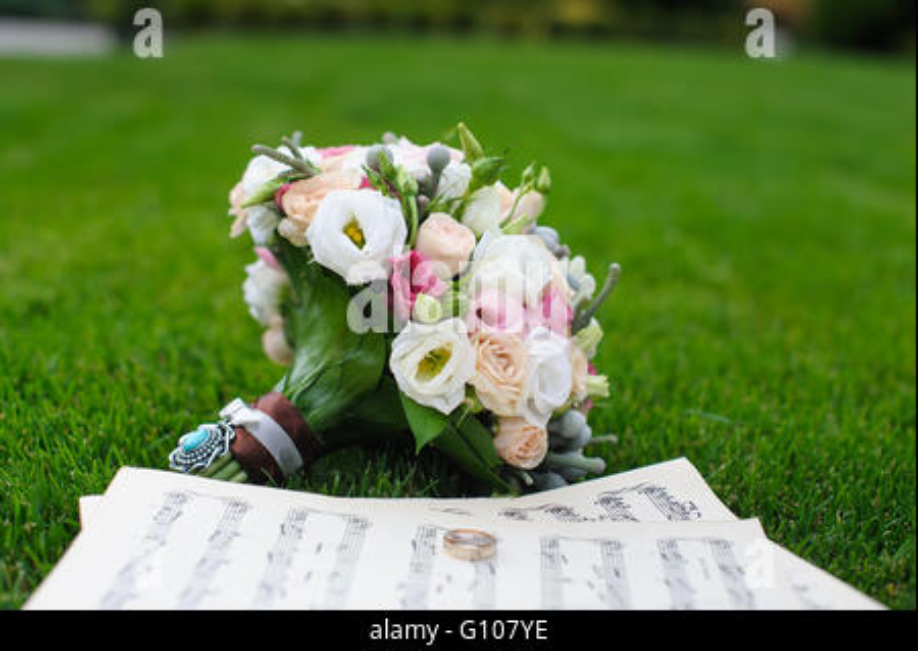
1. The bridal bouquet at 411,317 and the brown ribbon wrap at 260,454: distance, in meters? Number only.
0.107
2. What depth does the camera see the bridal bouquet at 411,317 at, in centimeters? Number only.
69.7
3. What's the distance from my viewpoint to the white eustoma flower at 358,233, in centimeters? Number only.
69.7
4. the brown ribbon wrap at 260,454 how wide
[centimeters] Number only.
4.2
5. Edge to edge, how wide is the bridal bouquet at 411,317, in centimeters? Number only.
19.0
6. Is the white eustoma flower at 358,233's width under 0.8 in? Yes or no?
No
